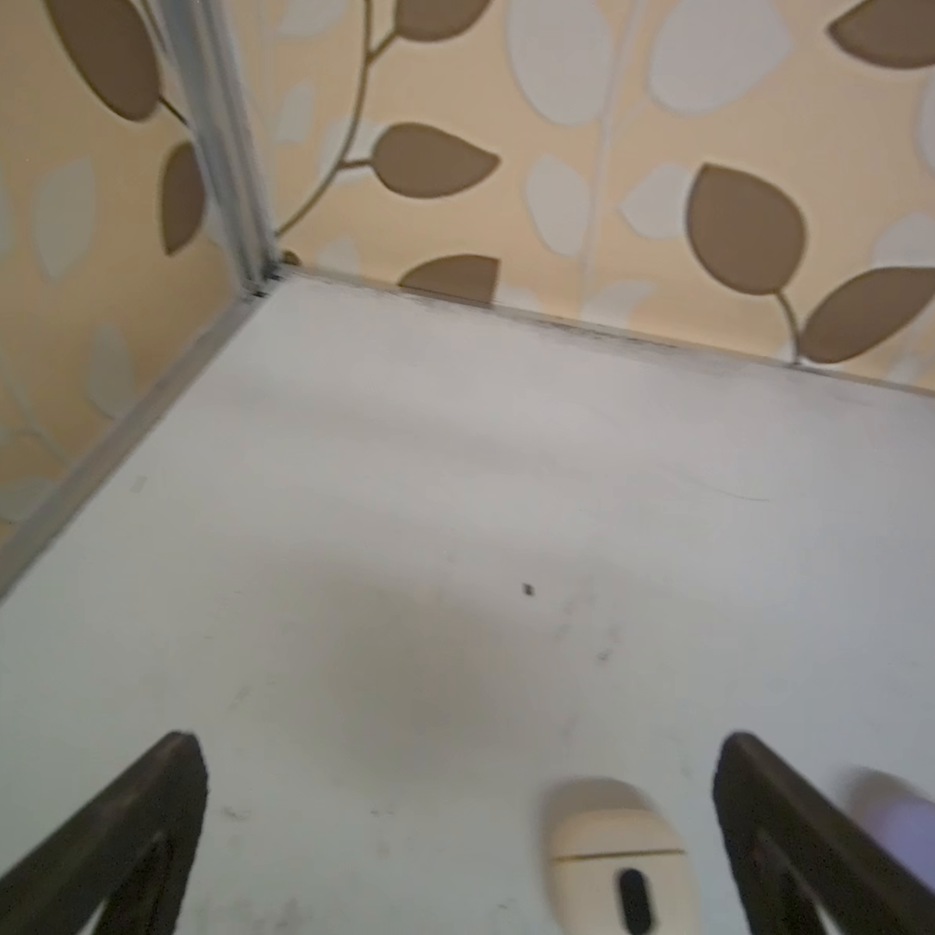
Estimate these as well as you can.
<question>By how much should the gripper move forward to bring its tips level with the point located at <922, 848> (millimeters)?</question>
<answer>58 mm</answer>
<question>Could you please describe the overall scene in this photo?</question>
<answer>A pale, scuffed flat surface fills most of the view, bordered by walls covered in a leaf pattern. Two dark gripper fingers reach in from the bottom corners. A cream rounded object with a dark oval mark sits between them, and part of a purple object shows at the right edge.</answer>
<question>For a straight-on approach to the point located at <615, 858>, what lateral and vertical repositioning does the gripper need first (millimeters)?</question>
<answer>59 mm right and 124 mm down</answer>
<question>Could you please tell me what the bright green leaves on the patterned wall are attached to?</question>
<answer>The leaves on the wall are actually brown and whitish rather than bright green, and some of the brown ones are attached to thin brown stems.</answer>
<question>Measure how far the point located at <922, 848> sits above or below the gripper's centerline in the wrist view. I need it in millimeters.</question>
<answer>132 mm down</answer>
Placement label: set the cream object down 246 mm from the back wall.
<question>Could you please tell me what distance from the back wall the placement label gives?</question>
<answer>The label gives 246 mm from the back wall.</answer>
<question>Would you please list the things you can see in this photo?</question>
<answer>I can see a pale flat surface, leaf-patterned walls, a grey corner strip, two dark gripper fingers, a cream rounded object with a dark oval mark, and part of a purple object.</answer>
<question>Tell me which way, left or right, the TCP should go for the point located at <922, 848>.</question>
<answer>right</answer>
